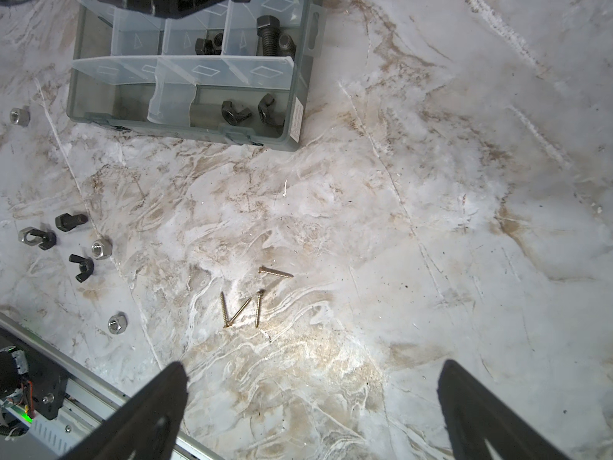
<question>Should the camera swing right or left to carry the short black screw @ <69, 220> away from the centre of the view?</question>
<answer>Right</answer>
<question>Pushing it away from the image centre, which direction does the short black screw @ <69, 220> go: right or left?</question>
<answer>Left</answer>
